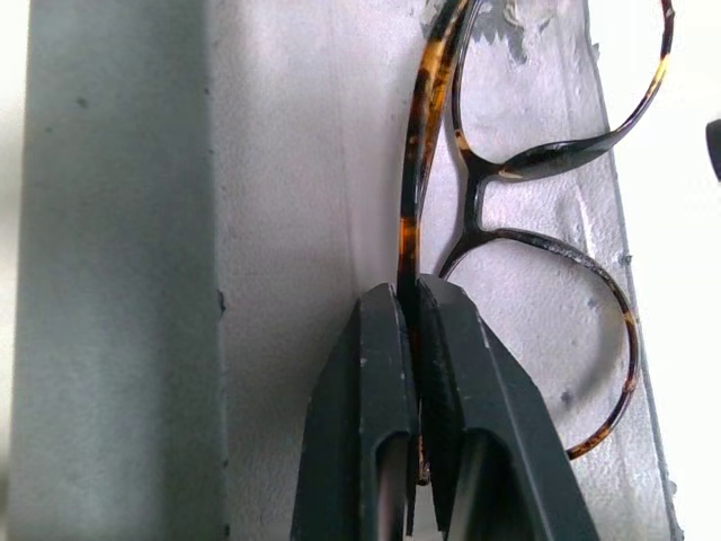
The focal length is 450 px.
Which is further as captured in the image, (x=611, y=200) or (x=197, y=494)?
(x=611, y=200)

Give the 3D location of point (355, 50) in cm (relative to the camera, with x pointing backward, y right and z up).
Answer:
(-10.5, 0.0, 5.2)

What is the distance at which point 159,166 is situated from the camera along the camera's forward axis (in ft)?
0.272

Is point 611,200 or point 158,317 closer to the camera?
point 158,317

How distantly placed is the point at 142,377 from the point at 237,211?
0.117 ft

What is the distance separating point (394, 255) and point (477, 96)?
4.5 centimetres

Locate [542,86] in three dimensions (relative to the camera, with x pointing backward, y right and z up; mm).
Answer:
(-112, 47, 47)

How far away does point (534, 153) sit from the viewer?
0.362ft

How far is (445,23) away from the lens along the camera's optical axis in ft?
0.327

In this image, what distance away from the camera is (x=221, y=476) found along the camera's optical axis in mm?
77

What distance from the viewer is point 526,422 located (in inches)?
2.41

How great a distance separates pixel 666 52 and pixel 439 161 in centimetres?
7.1

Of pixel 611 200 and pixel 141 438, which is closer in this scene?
pixel 141 438

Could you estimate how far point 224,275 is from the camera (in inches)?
3.37

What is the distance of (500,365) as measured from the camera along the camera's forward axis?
70 millimetres

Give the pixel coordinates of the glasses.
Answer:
[474,201]

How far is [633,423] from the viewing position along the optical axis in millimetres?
107
